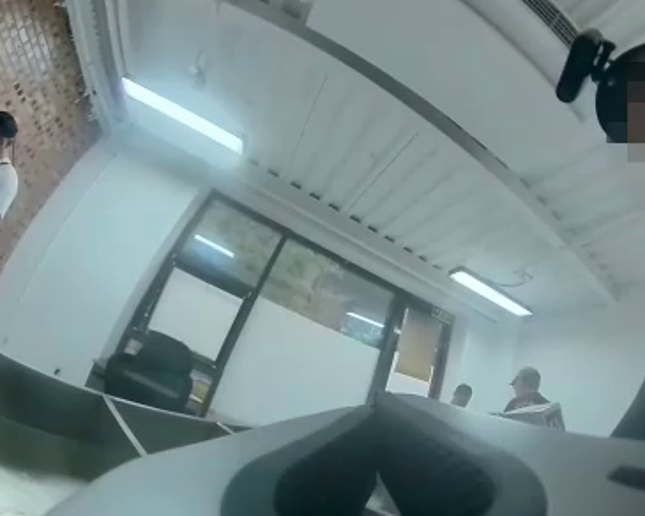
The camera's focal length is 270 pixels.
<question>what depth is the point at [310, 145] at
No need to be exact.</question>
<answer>7 ft</answer>
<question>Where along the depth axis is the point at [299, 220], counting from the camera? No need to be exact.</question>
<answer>10 ft</answer>
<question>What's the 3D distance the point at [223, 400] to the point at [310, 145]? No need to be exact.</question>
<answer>8 ft</answer>
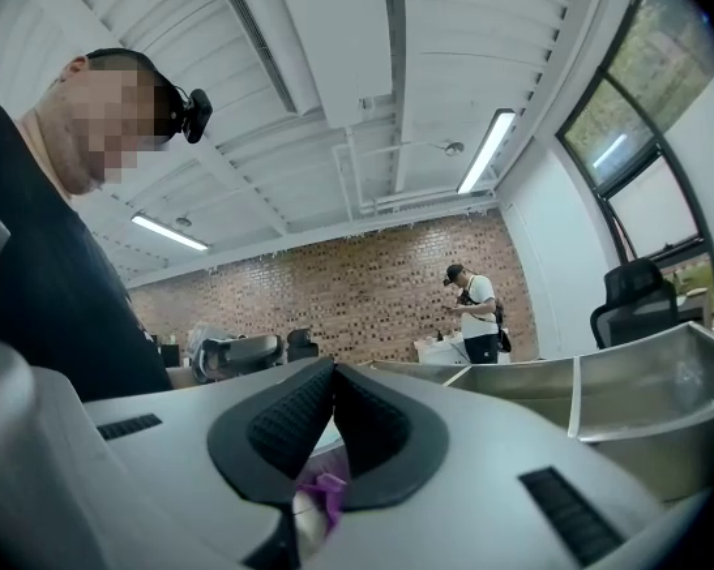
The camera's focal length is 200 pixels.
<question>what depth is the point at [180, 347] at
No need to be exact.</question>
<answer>9 ft</answer>
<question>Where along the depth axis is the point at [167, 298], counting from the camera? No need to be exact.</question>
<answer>10 ft</answer>
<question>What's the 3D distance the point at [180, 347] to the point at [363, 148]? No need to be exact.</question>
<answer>15 ft</answer>
